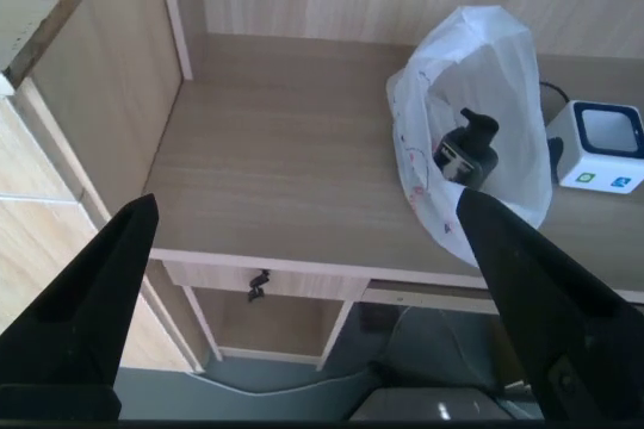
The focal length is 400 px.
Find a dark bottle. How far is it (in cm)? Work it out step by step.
Location: (466, 143)
Edges: (444, 136), (496, 162)
Size in the image = sqrt((496 - 444)**2 + (162 - 136)**2) = 58 px
Real size ~ 6.5 cm
Distance from the camera = focal length * real size / size in the image = 400 * 6.5 / 58 = 44.8 cm
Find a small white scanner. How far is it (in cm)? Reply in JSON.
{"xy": [610, 147], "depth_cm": 52.6}
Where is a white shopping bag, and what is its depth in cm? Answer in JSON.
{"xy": [508, 72], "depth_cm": 55.2}
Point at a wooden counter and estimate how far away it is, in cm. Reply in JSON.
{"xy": [270, 155], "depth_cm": 58.6}
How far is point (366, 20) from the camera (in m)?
0.71
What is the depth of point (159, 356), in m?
0.91
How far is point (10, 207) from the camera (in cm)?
42.2
